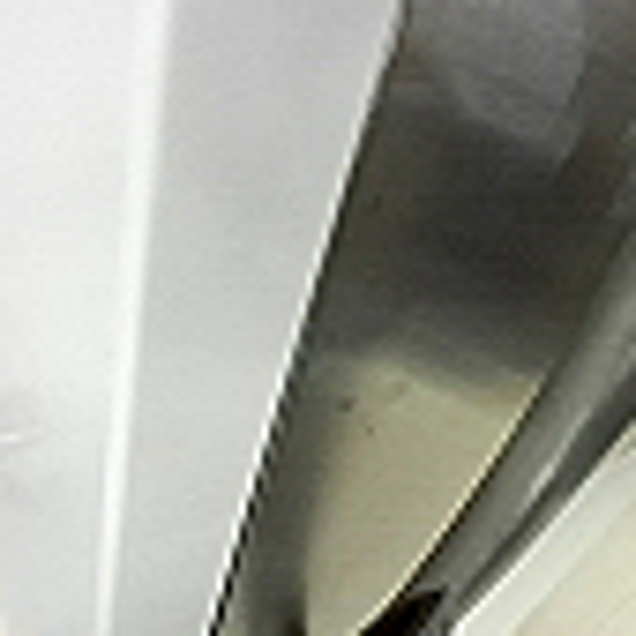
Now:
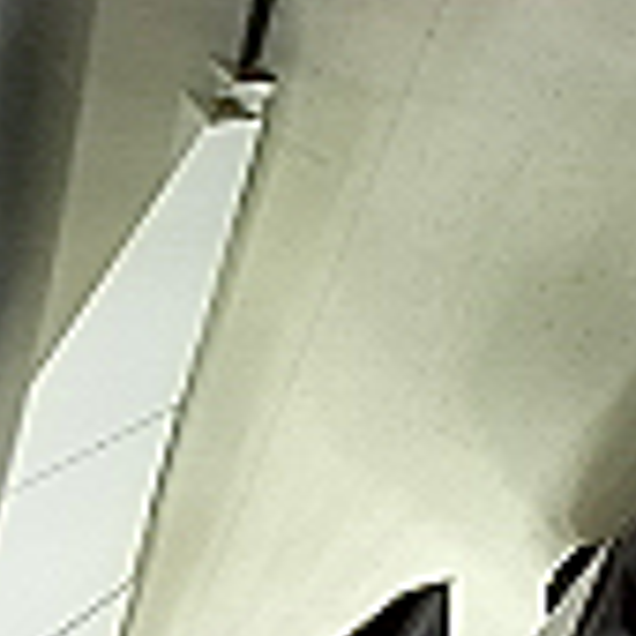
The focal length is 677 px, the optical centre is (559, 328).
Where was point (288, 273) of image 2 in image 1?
hidden
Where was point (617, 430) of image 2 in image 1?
out of view
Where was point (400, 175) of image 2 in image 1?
out of view
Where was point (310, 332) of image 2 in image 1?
hidden
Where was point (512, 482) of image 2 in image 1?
out of view
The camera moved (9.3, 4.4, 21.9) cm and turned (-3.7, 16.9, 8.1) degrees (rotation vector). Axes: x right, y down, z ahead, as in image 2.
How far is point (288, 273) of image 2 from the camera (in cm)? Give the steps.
Same point in image 1: hidden, so can't triangulate
Depth by eye ≈ 89.1 cm
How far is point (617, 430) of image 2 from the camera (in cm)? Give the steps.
Same point in image 1: out of view, so can't triangulate
Depth by eye ≈ 78.5 cm
